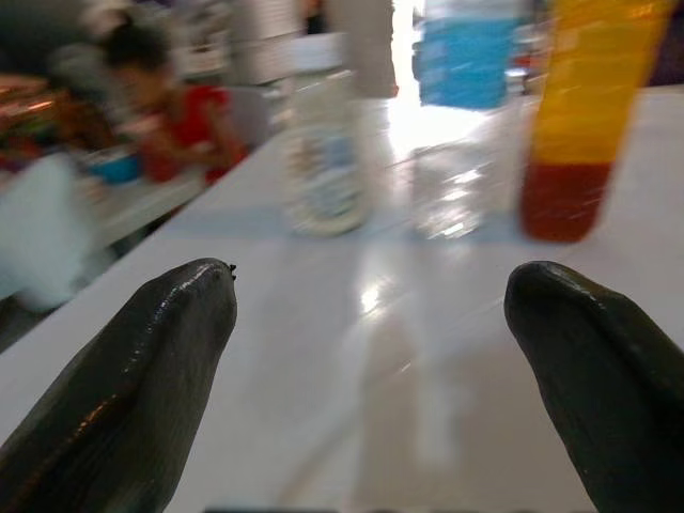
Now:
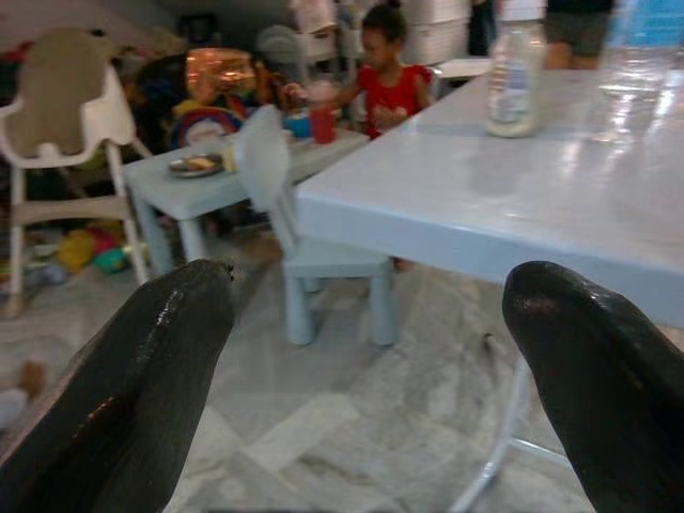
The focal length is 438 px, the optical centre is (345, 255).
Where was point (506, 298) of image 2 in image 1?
on the gripper
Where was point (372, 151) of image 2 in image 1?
[122, 286]
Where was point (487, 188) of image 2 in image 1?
[302, 381]
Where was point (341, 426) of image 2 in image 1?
out of view
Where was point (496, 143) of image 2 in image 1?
[322, 245]
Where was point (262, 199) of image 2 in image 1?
[44, 294]
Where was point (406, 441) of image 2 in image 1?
out of view
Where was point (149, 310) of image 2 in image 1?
on the gripper
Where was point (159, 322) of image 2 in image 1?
on the gripper
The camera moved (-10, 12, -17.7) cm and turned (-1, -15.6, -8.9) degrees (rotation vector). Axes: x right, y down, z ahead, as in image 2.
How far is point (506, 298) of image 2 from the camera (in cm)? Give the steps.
Same point in image 1: it moves with the camera, so can't triangulate
Depth ≈ 10.4 cm
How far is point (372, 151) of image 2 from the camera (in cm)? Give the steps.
Same point in image 1: (122, 286)
Lens distortion: small
With the camera's turn undone = (122, 286) rotated by (1, 15.6, 8.9) degrees = (255, 253)
Shift in x = 255 − 372 = -117 px
Pixels from centre = 255 − 345 = -90 px
Depth = (focal length × move right − pixels from centre × move ahead) ÷ shift = (438 × (-10) − (-90) × (-17.7)) ÷ (-117) = (-4380 − 1593) ÷ (-117) = -5973 ÷ (-117) = 51.1 cm
